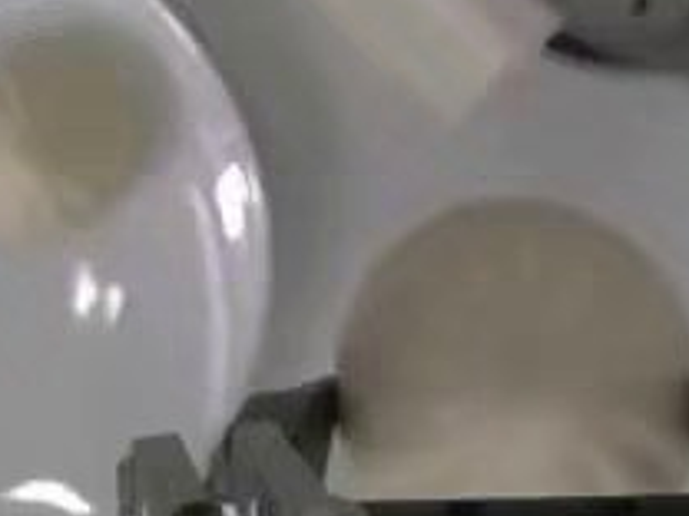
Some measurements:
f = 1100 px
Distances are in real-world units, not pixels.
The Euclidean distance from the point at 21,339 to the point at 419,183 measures 7.6 in.
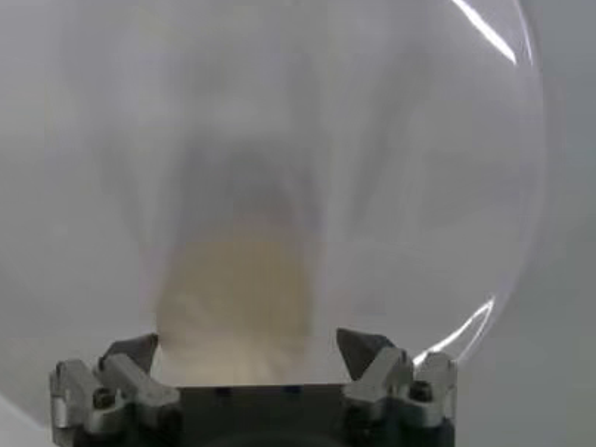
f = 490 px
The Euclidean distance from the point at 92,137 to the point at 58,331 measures 3.9 in.
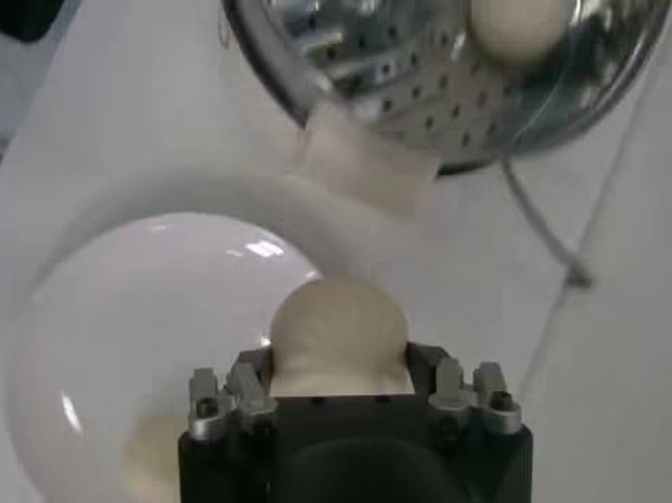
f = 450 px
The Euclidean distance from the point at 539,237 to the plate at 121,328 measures 18.7 in.
